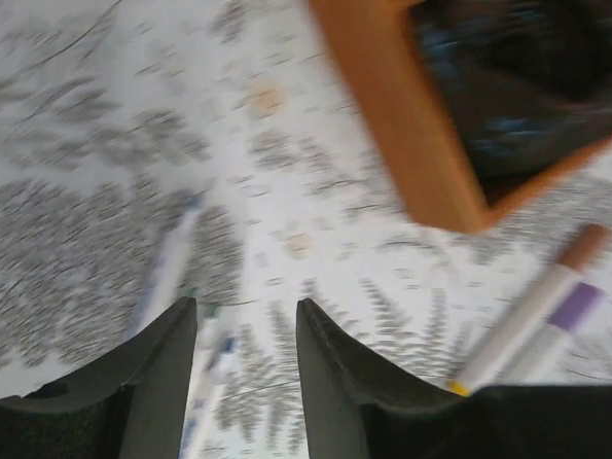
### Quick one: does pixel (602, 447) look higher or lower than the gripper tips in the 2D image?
Pixel (602, 447) is lower in the 2D image.

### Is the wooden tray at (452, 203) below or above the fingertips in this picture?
The wooden tray at (452, 203) appears above the fingertips in the picture.

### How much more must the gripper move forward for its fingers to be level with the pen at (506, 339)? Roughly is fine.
Roughly 4 cm.

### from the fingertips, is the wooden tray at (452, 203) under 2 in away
nope

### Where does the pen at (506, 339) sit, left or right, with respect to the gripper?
Right, judging by the image.

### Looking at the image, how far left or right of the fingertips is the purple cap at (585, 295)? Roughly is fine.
Approximately 19 cm to the right.

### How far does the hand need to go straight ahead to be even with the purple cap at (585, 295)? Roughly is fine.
6 cm.

